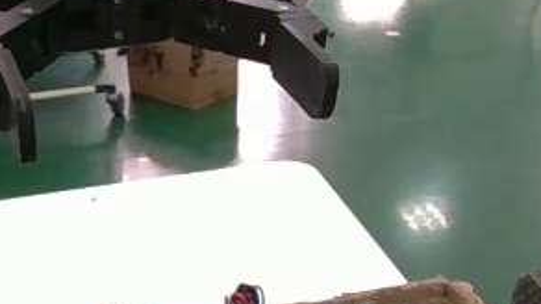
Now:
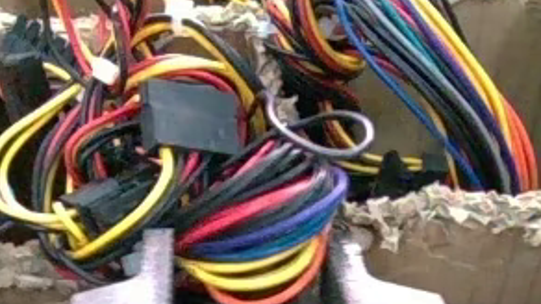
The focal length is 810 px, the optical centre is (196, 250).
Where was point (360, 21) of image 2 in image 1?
out of view
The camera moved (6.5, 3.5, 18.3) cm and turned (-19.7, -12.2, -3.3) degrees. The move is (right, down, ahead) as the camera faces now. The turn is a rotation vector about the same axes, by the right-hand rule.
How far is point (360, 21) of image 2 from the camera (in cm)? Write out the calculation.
In image 1: out of view, so can't triangulate
Depth: about 17.8 cm
